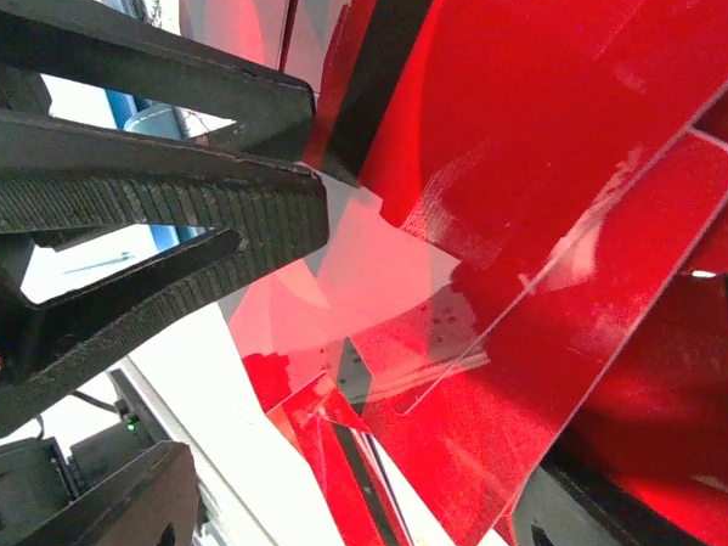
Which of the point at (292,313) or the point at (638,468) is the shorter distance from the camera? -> the point at (638,468)
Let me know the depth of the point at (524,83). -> 7.1 cm
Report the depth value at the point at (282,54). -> 11.3 cm
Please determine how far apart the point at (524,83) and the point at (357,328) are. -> 6.4 cm
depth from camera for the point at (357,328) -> 11.7 cm
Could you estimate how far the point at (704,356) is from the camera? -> 6.5 cm
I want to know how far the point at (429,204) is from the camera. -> 9.0 cm
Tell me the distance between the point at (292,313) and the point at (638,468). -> 8.9 cm
